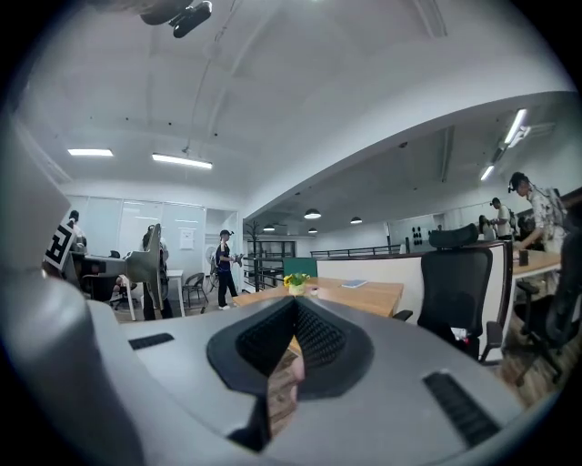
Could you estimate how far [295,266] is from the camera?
1.939m

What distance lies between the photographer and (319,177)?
6.167 ft

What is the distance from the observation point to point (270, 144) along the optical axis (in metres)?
2.910

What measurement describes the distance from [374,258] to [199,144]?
4.095 meters

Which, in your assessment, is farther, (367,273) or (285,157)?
(285,157)

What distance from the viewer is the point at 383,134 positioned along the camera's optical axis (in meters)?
1.096

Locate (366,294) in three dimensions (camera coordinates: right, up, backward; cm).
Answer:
(51.5, -46.5, -85.2)

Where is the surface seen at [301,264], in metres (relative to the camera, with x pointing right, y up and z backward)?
(0.098, -0.488, -1.843)

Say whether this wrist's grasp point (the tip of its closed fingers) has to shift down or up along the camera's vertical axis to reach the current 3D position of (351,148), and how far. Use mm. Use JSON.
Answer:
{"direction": "up", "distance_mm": 988}

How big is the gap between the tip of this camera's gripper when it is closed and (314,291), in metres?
0.969

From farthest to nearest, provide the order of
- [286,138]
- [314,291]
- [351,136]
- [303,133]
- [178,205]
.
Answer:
[178,205] > [286,138] > [303,133] > [351,136] > [314,291]

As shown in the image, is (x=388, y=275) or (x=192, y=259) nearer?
(x=388, y=275)

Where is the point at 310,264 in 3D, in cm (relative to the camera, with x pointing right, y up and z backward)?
(20.8, -45.6, -171.7)

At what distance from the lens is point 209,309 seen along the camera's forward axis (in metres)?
2.254

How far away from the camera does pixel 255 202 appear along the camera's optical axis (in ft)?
11.108

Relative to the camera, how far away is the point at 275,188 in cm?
264.0

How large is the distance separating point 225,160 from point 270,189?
188.1cm

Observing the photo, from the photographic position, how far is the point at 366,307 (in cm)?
66.6

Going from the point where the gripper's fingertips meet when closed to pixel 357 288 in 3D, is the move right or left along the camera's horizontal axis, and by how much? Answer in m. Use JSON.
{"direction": "right", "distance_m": 0.530}

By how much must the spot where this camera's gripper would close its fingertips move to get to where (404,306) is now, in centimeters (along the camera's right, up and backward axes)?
(92.3, -59.3, -76.3)

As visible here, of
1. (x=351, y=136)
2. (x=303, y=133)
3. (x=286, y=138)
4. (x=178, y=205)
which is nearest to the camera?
(x=351, y=136)

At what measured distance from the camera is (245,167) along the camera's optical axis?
3.820 m

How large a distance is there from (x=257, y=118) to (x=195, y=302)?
4.211 m

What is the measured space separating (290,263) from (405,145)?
2.924 m

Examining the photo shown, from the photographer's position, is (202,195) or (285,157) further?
(202,195)

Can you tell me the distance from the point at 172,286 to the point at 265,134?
425.4 centimetres

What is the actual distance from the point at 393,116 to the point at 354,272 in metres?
1.685
